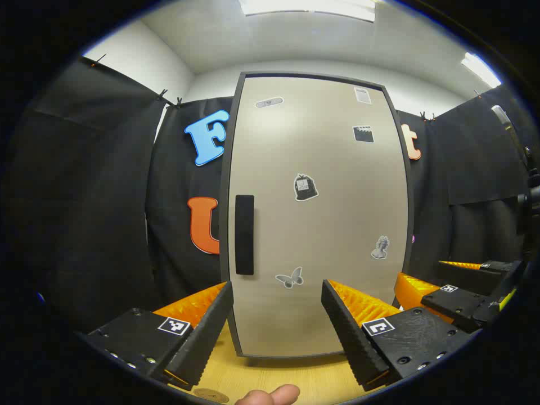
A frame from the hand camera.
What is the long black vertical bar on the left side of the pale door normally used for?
Pulling the door open
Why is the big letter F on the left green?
It's not green, it's blue.
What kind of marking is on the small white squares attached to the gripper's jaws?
They have a blocky black-and-white pattern, like a printed code marker.
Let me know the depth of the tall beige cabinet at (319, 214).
0.32 m
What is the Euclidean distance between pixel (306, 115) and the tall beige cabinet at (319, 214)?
0.24 m
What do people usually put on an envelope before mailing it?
A postage stamp
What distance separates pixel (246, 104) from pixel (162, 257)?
0.91 m
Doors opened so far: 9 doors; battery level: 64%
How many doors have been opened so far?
So far, 9 doors have been opened.
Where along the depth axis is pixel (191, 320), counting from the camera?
0.08 m
